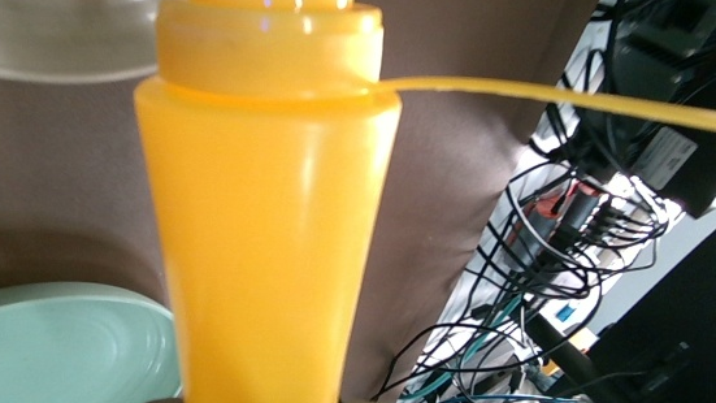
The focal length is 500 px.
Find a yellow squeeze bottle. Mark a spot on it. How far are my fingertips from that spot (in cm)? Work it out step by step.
Where the fingertips would meet: pixel (270, 380), depth ≈ 16.4 cm
Yellow squeeze bottle: pixel (267, 120), depth ≈ 7.3 cm
Forward = object depth − fingertip depth = 7.3 − 16.4 = -9.1 cm
Right of the fingertips ≈ 0.6 cm
Down from the fingertips ≈ -7.1 cm
Distance = √(forward² + right² + down²) = √((-9.1)² + 0.6² + (-7.1)²) = 11.6 cm
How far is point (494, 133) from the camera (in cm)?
40.0
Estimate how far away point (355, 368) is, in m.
0.59
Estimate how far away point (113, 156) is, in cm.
22.4
